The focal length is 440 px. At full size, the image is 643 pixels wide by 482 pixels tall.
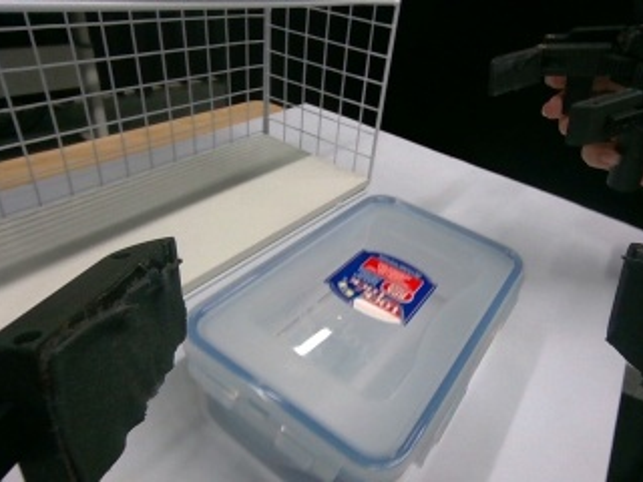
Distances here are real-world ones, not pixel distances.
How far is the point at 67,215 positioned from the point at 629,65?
1.398 feet

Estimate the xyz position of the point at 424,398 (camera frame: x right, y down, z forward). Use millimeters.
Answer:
(45, 69, 187)

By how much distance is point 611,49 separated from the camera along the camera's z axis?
11.03 inches

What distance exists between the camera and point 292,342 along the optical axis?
205 mm

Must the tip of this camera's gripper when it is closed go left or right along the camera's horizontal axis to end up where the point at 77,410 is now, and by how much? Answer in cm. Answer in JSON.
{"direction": "left", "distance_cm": 5.2}

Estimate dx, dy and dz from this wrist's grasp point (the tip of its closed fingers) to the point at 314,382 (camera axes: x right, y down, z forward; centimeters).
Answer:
(-2.1, 5.4, 7.7)

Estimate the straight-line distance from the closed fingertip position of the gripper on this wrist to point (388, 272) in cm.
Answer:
14.1

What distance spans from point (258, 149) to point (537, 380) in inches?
14.40

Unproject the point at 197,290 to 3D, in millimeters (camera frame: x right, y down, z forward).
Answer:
(-89, 36, 323)

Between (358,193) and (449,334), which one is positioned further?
(358,193)

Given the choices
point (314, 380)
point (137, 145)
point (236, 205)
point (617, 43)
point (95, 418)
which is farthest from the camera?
point (137, 145)

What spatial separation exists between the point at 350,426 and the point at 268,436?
4.1cm

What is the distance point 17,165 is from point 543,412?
1.647ft

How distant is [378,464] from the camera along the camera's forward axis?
0.162 meters

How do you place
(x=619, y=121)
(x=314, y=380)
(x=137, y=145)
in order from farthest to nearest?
(x=137, y=145), (x=619, y=121), (x=314, y=380)

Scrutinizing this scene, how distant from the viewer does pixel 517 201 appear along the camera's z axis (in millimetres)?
494

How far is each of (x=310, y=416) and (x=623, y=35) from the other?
0.318 metres

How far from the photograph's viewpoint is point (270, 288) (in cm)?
23.5

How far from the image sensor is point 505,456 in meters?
0.238

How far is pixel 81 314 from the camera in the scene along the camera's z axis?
0.210ft

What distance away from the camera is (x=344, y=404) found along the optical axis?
0.597ft

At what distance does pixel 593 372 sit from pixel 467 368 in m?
0.153

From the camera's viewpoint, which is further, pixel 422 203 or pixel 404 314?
pixel 422 203

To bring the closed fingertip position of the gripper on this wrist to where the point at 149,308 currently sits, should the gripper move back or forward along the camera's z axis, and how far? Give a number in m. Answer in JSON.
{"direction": "back", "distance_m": 0.033}

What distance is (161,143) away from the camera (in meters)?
0.507

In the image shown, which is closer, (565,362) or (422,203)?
(565,362)

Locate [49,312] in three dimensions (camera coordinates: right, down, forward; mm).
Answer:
(-38, 10, 64)
